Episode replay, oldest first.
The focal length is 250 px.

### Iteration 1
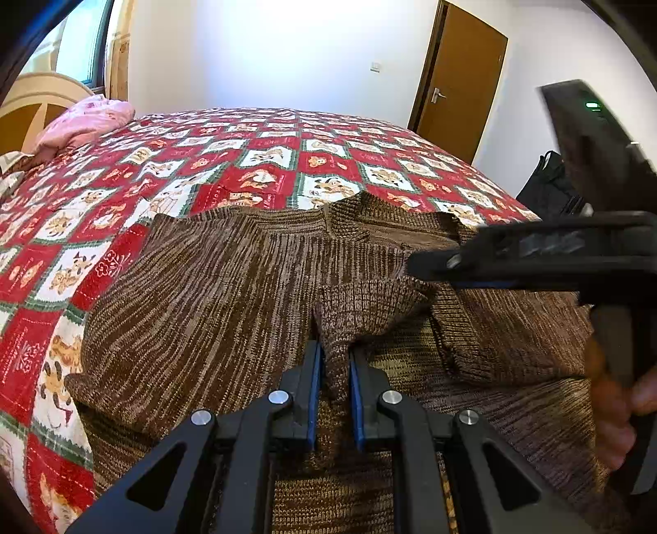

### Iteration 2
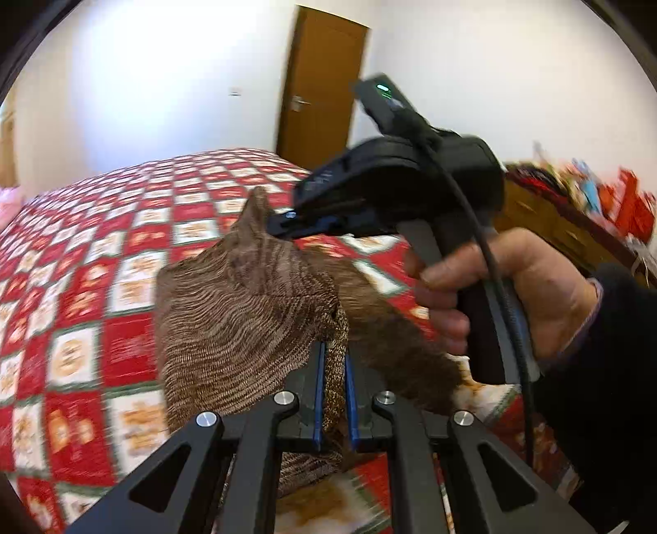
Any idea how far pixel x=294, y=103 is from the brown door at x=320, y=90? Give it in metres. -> 0.321 m
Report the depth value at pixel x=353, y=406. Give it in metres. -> 0.076 m
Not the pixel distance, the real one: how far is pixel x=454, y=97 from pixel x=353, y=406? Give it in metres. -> 2.209 m
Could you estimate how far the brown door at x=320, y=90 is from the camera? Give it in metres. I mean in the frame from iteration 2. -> 1.959 m
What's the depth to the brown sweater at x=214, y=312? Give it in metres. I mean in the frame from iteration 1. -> 0.119 m
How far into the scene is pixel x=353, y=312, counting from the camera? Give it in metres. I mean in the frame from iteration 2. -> 0.267 m
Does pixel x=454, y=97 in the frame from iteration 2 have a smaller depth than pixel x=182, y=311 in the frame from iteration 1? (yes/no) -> no
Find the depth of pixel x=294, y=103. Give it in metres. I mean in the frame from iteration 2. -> 1.917 m
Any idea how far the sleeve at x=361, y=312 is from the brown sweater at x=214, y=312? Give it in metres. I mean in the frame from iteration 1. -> 0.074 m
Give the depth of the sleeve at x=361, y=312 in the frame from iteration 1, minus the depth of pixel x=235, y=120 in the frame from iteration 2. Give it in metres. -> -1.696 m
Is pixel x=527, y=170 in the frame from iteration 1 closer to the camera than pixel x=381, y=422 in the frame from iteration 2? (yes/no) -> no
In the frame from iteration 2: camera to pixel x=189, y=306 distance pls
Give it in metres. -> 0.219 m
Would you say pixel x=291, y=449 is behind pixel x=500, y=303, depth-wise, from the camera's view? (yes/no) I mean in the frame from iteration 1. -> no
